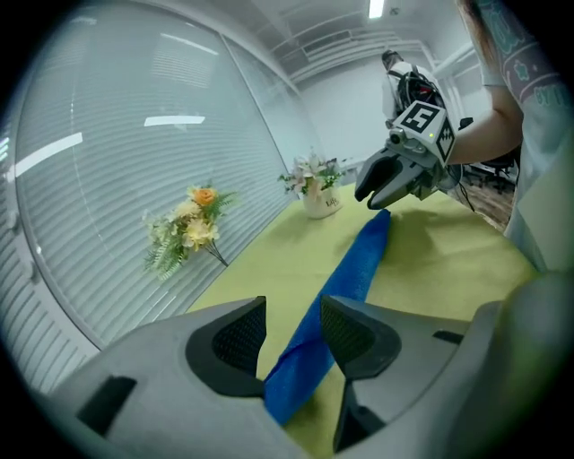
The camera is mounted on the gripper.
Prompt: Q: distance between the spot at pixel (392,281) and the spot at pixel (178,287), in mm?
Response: They're about 423 mm apart.

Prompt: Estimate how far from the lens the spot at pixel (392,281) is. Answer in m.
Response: Estimated at 0.139 m.

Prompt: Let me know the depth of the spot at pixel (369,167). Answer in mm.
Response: It's 210 mm away.

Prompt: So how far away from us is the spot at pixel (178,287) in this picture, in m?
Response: 0.258 m from the camera.

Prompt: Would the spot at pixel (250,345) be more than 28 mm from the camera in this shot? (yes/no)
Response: Yes

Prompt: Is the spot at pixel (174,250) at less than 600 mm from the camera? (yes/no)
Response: Yes

